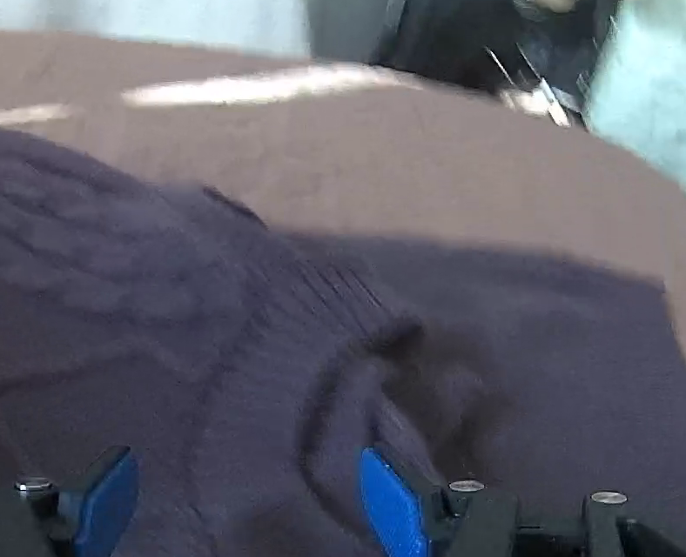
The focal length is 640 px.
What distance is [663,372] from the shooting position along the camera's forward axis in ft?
1.129

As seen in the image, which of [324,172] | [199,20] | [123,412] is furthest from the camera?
[199,20]

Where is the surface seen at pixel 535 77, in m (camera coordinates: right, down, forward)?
(0.346, -0.353, 1.079)

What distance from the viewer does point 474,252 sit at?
0.393 meters

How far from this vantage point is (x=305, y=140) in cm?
52.0

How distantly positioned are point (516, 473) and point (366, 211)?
0.745ft

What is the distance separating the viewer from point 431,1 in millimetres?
943

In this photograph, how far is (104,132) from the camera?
471mm

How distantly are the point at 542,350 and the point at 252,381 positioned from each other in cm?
15.8

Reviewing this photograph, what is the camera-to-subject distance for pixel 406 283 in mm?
355

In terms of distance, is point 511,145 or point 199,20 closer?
point 511,145

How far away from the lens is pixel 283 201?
0.432 m

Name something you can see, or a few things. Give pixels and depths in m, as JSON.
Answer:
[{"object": "sweater", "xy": [100, 301], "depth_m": 0.282}]

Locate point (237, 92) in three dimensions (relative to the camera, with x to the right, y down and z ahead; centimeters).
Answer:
(-9.4, -17.3, 58.3)

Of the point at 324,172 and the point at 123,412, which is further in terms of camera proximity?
the point at 324,172

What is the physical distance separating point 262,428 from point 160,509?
0.052 meters

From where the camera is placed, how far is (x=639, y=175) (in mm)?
666

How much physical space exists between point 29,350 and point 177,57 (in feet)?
1.555
